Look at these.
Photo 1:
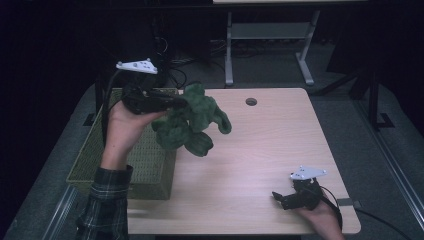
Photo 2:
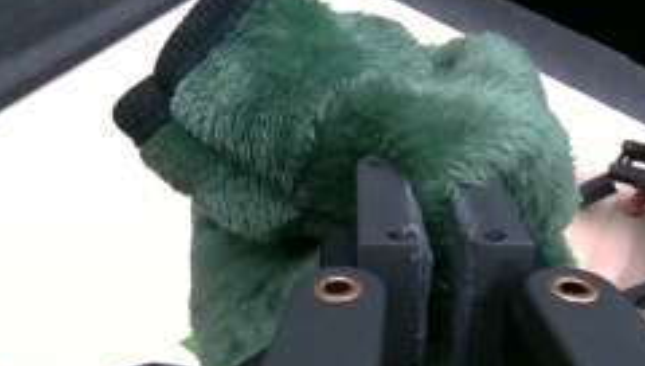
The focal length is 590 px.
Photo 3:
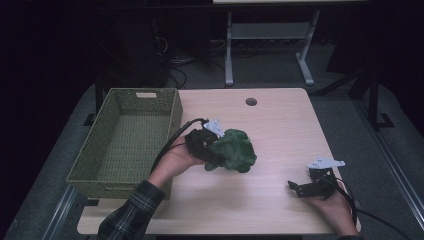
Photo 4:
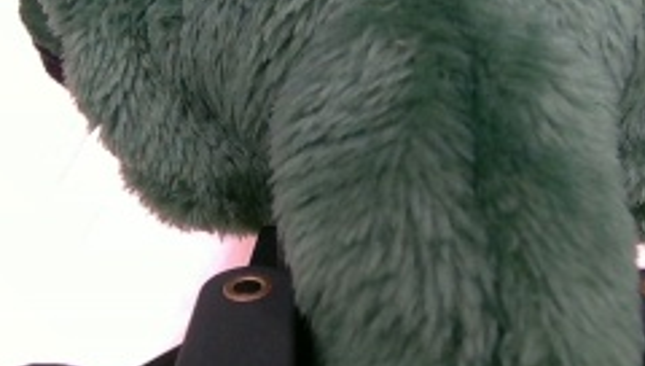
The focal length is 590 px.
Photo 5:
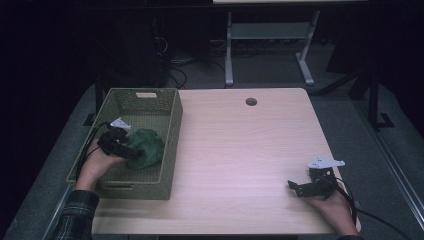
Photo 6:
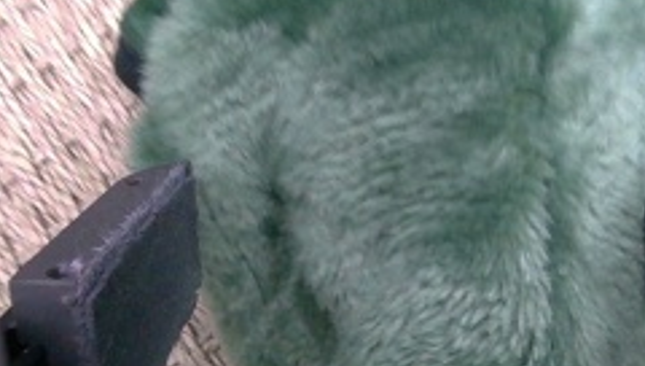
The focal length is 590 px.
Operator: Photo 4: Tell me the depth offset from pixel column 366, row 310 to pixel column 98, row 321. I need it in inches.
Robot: 5.9
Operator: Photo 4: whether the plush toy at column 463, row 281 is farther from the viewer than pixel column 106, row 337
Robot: Nope
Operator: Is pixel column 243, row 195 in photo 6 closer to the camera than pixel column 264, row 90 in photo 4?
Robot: Nope
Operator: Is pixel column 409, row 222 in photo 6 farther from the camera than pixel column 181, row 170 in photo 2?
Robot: Nope
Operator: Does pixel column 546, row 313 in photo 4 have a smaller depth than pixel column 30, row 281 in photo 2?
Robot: Yep
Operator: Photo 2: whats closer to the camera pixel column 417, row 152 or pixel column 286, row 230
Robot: pixel column 417, row 152
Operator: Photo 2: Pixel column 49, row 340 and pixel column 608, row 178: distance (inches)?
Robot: 17.0
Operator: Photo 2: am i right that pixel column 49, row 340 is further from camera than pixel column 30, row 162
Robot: Nope
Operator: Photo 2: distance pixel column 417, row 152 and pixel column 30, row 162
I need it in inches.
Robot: 17.9
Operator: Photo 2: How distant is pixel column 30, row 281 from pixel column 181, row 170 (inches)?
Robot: 13.6
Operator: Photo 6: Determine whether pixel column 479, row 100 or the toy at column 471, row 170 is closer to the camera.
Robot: toy at column 471, row 170
